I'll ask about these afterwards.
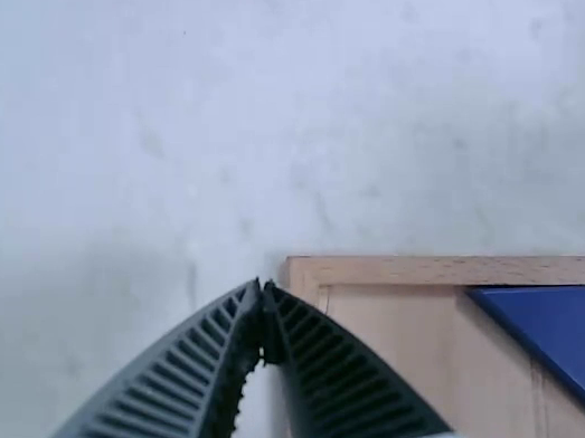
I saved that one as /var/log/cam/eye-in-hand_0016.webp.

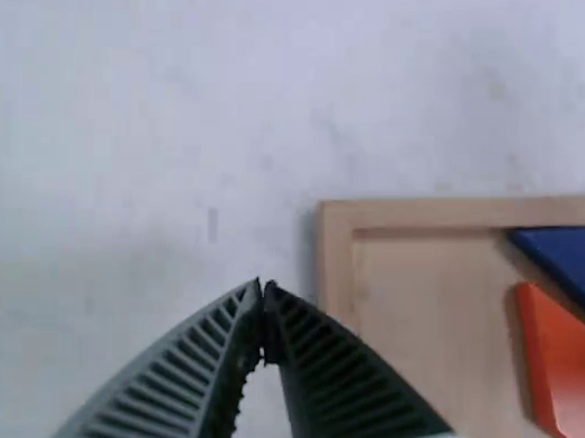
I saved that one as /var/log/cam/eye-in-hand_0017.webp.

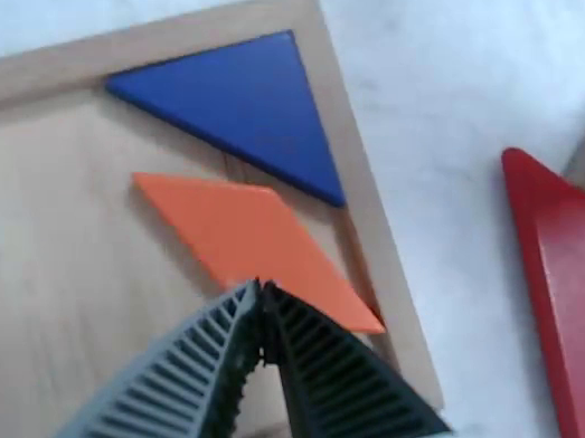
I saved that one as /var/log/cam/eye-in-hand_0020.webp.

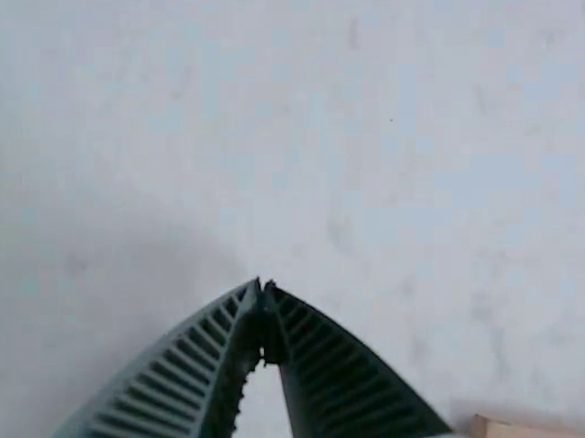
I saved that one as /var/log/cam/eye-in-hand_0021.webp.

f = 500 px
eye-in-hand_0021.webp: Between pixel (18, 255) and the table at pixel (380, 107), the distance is 11.8 centimetres.
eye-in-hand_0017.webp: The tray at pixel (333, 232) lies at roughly 15.7 centimetres from the camera.
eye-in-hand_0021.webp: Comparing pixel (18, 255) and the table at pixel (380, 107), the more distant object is the table at pixel (380, 107).
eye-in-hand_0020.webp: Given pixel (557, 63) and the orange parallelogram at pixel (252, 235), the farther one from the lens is pixel (557, 63).
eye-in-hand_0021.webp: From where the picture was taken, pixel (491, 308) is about 16.2 centimetres away.
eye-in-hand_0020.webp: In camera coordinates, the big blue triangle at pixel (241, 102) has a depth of 12.5 centimetres.
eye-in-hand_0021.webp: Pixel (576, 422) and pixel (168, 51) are 17.3 centimetres apart.
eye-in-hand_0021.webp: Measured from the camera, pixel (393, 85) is 16.9 centimetres away.
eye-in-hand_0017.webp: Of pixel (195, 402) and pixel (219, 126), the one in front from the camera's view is pixel (195, 402).
